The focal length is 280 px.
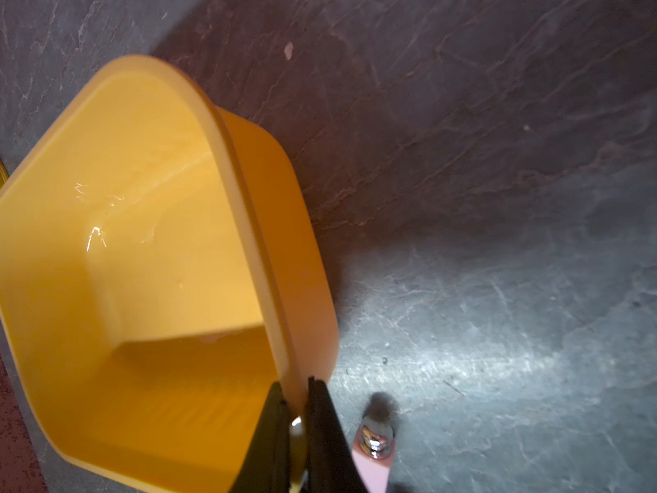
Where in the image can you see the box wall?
[291,298]

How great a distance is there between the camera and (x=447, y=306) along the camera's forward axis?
13.8cm

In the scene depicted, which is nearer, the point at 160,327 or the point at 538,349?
the point at 538,349

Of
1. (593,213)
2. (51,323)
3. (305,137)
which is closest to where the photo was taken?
(593,213)

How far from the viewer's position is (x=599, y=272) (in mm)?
117

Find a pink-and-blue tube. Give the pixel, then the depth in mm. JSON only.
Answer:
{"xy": [375, 452], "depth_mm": 149}

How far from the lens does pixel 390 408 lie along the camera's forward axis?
0.160m

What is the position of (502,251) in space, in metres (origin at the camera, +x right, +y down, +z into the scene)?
(0.072, 0.002, 0.126)

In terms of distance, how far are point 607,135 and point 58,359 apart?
13.41 inches

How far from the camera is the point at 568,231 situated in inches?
4.62

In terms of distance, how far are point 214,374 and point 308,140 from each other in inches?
6.05

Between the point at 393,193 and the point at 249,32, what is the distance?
0.115 meters

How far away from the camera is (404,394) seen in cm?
15.5

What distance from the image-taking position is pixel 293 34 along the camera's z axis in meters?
0.138

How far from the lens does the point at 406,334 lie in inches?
5.82

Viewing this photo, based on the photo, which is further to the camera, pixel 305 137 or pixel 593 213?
pixel 305 137

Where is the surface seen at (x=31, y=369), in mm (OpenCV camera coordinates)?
(-218, 85, 179)

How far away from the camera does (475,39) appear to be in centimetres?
11.5

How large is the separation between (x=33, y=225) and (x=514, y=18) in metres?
0.300
